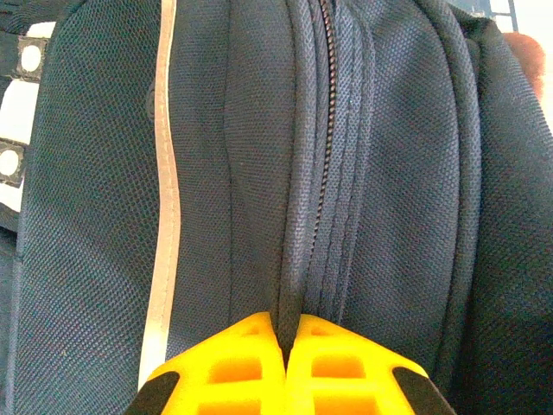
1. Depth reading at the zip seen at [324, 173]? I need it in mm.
It's roughly 79 millimeters from the lens.
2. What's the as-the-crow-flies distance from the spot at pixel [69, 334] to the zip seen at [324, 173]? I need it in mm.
They're about 113 millimeters apart.
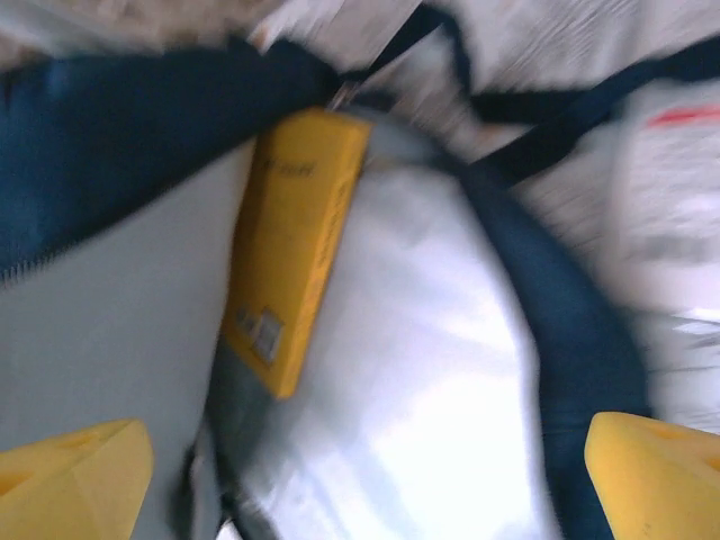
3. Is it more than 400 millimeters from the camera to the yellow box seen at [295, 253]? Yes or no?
no
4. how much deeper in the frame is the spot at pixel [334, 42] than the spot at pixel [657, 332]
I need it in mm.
The spot at pixel [334, 42] is 205 millimeters farther back.
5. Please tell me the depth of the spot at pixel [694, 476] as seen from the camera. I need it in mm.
65 millimeters, roughly.
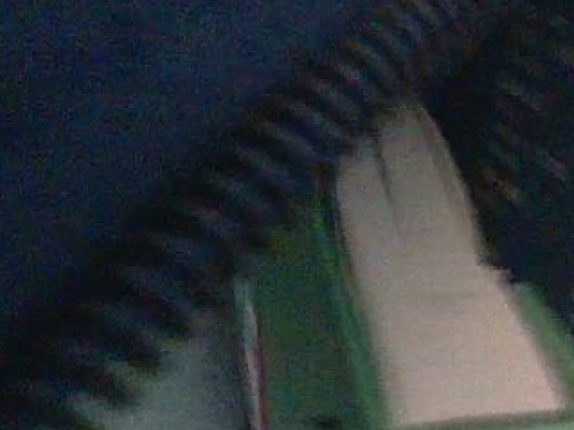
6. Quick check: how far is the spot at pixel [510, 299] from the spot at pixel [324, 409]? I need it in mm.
Estimated: 18 millimeters.
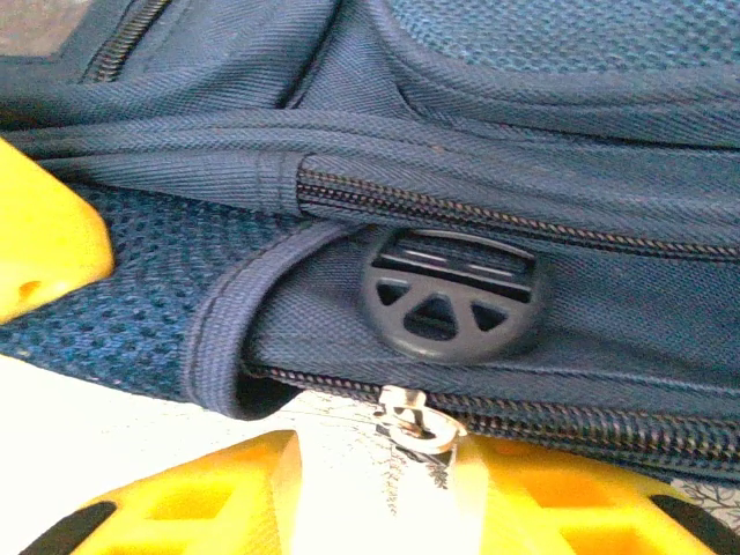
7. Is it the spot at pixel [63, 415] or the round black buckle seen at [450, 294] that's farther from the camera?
The spot at pixel [63, 415] lies farther out.
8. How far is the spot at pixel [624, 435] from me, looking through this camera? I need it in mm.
Depth: 64 millimeters.
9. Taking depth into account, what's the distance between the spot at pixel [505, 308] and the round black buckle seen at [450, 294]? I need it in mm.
9 millimeters
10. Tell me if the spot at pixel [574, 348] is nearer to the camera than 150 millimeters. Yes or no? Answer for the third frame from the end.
no
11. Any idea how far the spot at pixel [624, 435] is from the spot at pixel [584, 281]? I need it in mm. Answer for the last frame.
About 28 millimeters.
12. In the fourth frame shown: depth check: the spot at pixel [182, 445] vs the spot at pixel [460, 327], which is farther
the spot at pixel [182, 445]
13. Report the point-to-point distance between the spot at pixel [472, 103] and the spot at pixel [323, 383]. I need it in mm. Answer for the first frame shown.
Estimated: 75 millimeters.
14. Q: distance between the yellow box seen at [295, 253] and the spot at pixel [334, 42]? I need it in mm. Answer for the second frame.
I'd say 226 millimeters.
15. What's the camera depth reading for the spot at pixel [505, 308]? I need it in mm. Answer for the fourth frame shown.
Depth: 72 millimeters.
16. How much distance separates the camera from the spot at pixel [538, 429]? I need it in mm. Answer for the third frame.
The camera is 45 millimeters from the spot at pixel [538, 429].
